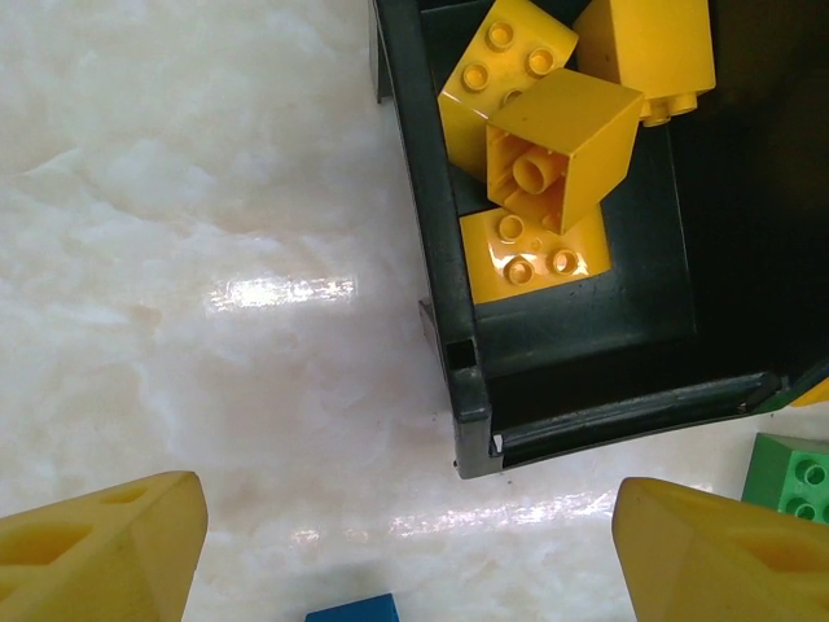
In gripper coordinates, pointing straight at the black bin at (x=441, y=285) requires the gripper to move up.
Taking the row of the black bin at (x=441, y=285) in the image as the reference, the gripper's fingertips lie below it.
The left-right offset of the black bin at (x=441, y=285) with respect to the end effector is 7 millimeters right.
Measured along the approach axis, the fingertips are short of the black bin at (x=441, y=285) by 46 millimeters.
